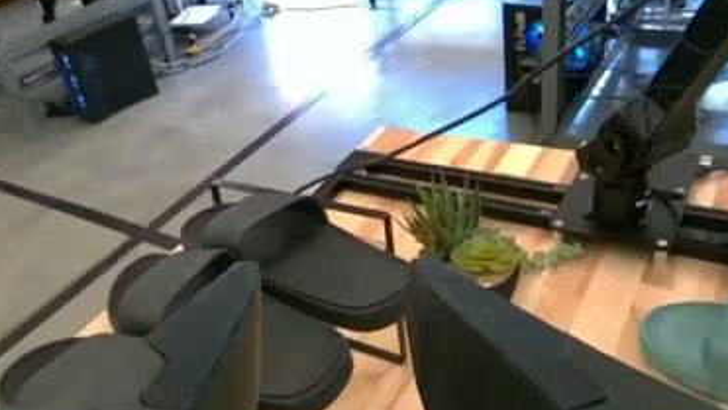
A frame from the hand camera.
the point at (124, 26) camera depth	336 centimetres.
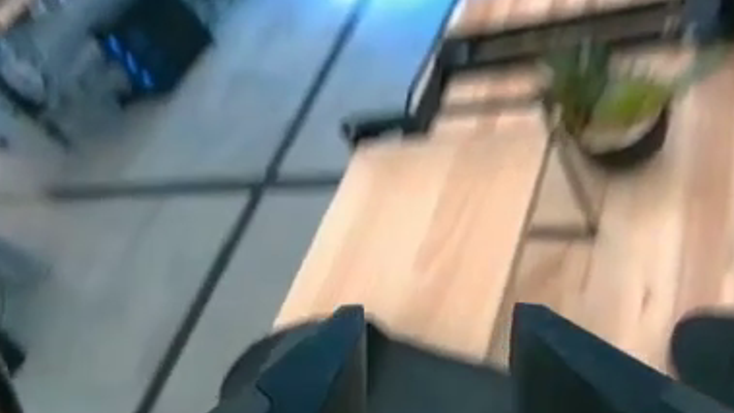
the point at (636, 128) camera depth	58 centimetres.
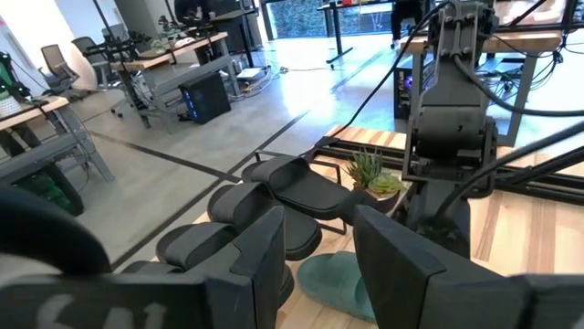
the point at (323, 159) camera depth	91 centimetres.
